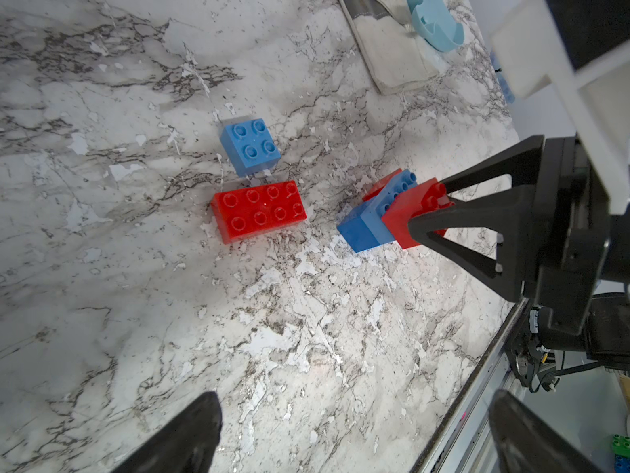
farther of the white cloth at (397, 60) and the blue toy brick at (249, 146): the white cloth
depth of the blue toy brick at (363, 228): 23.5 centimetres
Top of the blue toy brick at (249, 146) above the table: 2.7 centimetres
